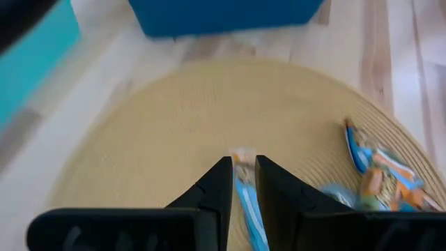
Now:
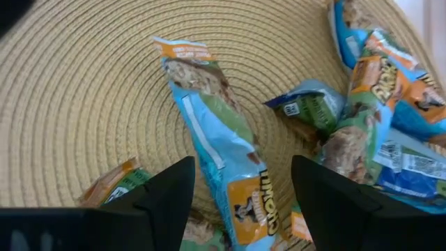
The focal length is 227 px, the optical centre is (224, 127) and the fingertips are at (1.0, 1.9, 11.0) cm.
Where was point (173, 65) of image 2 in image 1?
[239, 168]
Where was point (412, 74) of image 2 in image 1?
[410, 184]
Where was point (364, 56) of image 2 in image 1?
[371, 168]
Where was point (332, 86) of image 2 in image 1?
[349, 186]
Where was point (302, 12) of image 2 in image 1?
[327, 130]
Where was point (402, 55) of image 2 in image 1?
[402, 167]
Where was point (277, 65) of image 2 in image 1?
[308, 167]
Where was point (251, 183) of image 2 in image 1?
out of view
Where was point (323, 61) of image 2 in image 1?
[343, 167]
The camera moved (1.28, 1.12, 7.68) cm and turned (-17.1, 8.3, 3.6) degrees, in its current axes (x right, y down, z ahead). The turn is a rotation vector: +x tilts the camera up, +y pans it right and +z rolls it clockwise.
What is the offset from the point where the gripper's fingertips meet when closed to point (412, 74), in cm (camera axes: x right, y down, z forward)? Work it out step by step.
In image 1: (410, 184)
Lens distortion: small
Without the rotation = (410, 184) rotated by (17.1, -8.3, -3.6) degrees = (358, 104)
Shift in x = 358 - 412 = -54 px
Pixels from centre = 358 - 224 = 134 px
Depth = (focal length * move right - pixels from centre * move ahead) / shift = (227 * 1.28 - 134 * 7.68) / (-54) = (290.56 - 1029.12) / (-54) = -738.56 / (-54) = 13.7 cm
Right of the camera ~ 11.5 cm
Down from the camera ~ -3.3 cm
From the fingertips = (right, down, depth) - fingertips = (11.5, -3.3, 13.7) - (1.0, 1.9, 11.0) = (10.5, -5.2, 2.7) cm
If I closed now, would that point be between the fingertips? no
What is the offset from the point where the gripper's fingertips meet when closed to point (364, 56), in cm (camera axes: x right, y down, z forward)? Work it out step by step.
In image 1: (371, 168)
Lens distortion: small
Without the rotation = (371, 168) rotated by (17.1, -8.3, -3.6) degrees = (328, 91)
Shift in x = 328 - 364 = -36 px
Pixels from centre = 328 - 224 = 104 px
Depth = (focal length * move right - pixels from centre * move ahead) / shift = (227 * 1.28 - 104 * 7.68) / (-36) = (290.56 - 798.72) / (-36) = -508.16 / (-36) = 14.1 cm
Right of the camera = (x - centre x) * depth / focal length = (364 - 224) * 14.1 / 227 = 8.7 cm
Down from the camera = (y - centre y) * depth / focal length = (56 - 127) * 14.1 / 227 = -4.4 cm
From the fingertips = (right, down, depth) - fingertips = (8.7, -4.4, 14.1) - (1.0, 1.9, 11.0) = (7.7, -6.3, 3.1) cm
If I closed now, would that point be between the fingertips? no
